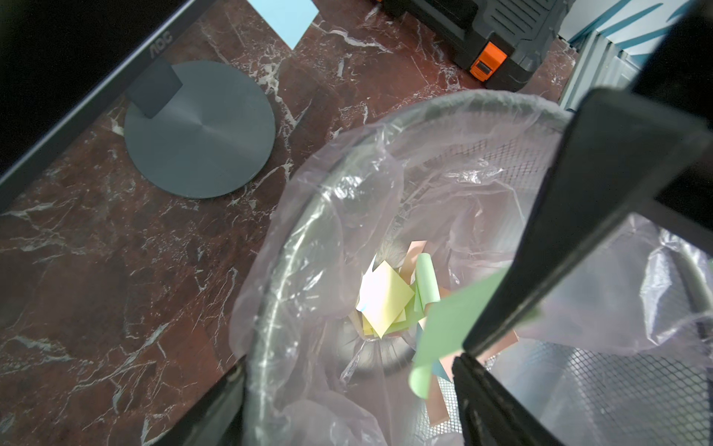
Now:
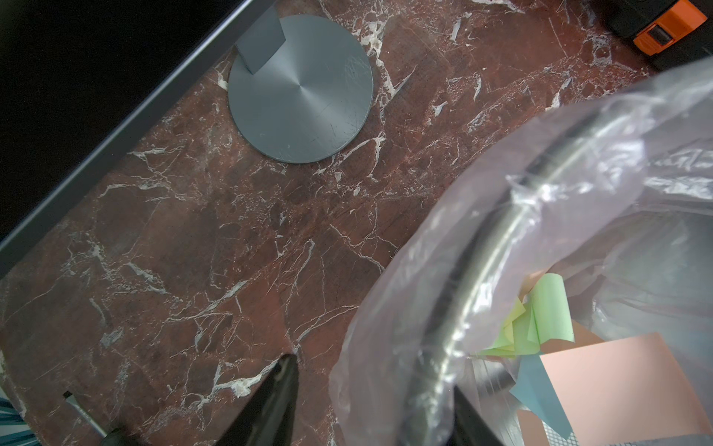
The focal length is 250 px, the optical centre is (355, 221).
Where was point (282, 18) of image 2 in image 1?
[176, 64]
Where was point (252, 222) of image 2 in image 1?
[168, 263]
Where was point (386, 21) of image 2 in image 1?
[279, 63]
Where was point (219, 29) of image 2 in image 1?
[94, 93]
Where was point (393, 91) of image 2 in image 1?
[294, 123]
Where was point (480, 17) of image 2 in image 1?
[359, 57]
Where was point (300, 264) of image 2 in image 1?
[225, 293]
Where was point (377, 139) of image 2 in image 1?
[285, 166]
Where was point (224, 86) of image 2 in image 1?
[120, 132]
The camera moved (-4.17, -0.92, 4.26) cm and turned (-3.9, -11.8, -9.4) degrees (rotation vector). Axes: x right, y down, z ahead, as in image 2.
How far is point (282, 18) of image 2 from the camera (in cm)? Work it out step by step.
Match in image 1: (176, 64)
Lens distortion: small, but non-square pixels can throw off triangulation
Depth ≈ 34.8 cm
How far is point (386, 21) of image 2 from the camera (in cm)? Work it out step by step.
Match in image 1: (279, 63)
Lens distortion: small, but non-square pixels can throw off triangulation
Depth ≈ 36.0 cm
